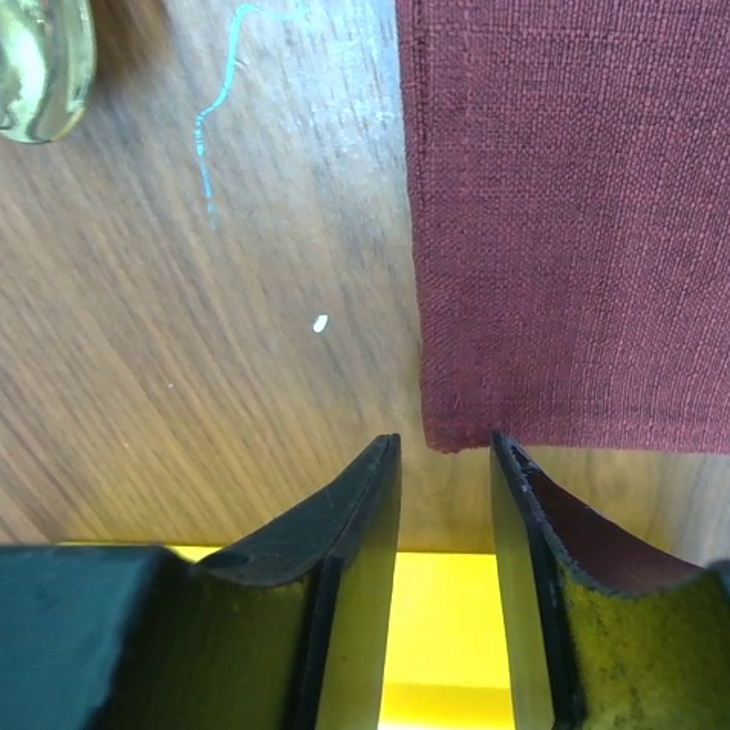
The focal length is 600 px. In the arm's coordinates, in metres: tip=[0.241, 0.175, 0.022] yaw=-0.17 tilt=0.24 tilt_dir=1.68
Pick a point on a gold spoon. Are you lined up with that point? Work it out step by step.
Gold spoon: pixel (19, 49)
Where the gripper would land: (446, 413)
Offset right in the picture ≈ -0.069 m
Offset up in the picture ≈ 0.088 m
Picture right, in the arm's axes = (cos(yaw), sin(yaw)) = (cos(-0.17), sin(-0.17)) = (0.986, -0.169)
Picture up, in the arm's axes = (-sin(yaw), cos(yaw)) = (0.169, 0.986)
Move = offset right × picture right + offset up × picture up = -0.069 × (0.986, -0.169) + 0.088 × (0.169, 0.986) = (-0.053, 0.098) m
Goal = tip + move = (0.241, 0.175) + (-0.053, 0.098) = (0.188, 0.273) m
Length of the move = √((-0.053)² + 0.098²) = 0.111 m
Lined up (within 0.02 m)? 0.111 ≥ 0.02, so no
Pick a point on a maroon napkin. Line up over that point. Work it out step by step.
Maroon napkin: pixel (669, 190)
Where the gripper would land: (446, 413)
Offset right in the picture ≈ 0.045 m
Offset up in the picture ≈ 0.062 m
Picture right, in the arm's axes = (cos(yaw), sin(yaw)) = (cos(-0.17), sin(-0.17)) = (0.986, -0.169)
Picture up, in the arm's axes = (-sin(yaw), cos(yaw)) = (0.169, 0.986)
Move = offset right × picture right + offset up × picture up = 0.045 × (0.986, -0.169) + 0.062 × (0.169, 0.986) = (0.055, 0.054) m
Goal = tip + move = (0.241, 0.175) + (0.055, 0.054) = (0.296, 0.229) m
Length of the move = √(0.055² + 0.054²) = 0.077 m
Lined up to begin with (within 0.02 m)? 0.077 ≥ 0.02, so no
